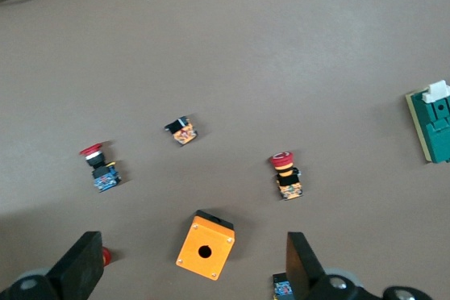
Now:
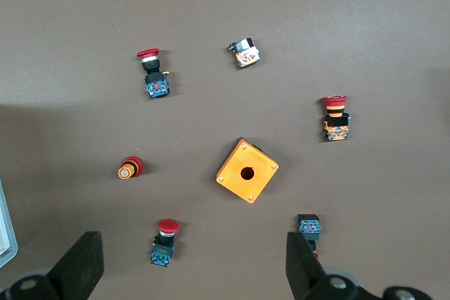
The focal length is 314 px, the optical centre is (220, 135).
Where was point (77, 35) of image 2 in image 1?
[24, 144]
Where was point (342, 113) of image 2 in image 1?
[292, 170]
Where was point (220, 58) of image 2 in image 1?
[161, 139]
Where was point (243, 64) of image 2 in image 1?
[182, 142]
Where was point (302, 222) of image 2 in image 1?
[276, 284]
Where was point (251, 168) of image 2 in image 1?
[207, 246]
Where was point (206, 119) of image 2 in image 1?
[161, 199]
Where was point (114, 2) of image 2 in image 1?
[51, 106]
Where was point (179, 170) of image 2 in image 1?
[146, 252]
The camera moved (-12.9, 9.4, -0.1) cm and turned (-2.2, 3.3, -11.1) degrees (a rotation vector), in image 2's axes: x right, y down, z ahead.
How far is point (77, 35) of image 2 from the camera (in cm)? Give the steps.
Same point in image 1: (24, 144)
Lens distortion: small
Corrected for the turn = (24, 144) rotated by (2.2, -3.3, 11.1) degrees = (1, 91)
Parallax in x = 1 - 77 = -76 px
Pixels from centre = 1 - 220 = -219 px
Depth = (focal length · move right - pixels from centre · move ahead) / parallax = (314 · (-12.9) - (-219) · (-0.1)) / (-76) = (-4050.6 - 21.9) / (-76) = -4072.5 / (-76) = 53.6 cm
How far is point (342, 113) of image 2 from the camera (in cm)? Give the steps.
Same point in image 1: (292, 170)
Lens distortion: small
Corrected for the turn = (292, 170) rotated by (2.2, -3.3, 11.1) degrees = (266, 169)
Parallax in x = 266 - 342 = -76 px
Pixels from centre = 266 - 220 = 46 px
Depth = (focal length · move right - pixels from centre · move ahead) / parallax = (314 · (-12.9) - 46 · (-0.1)) / (-76) = (-4050.6 - (-4.6)) / (-76) = -4046 / (-76) = 53.2 cm
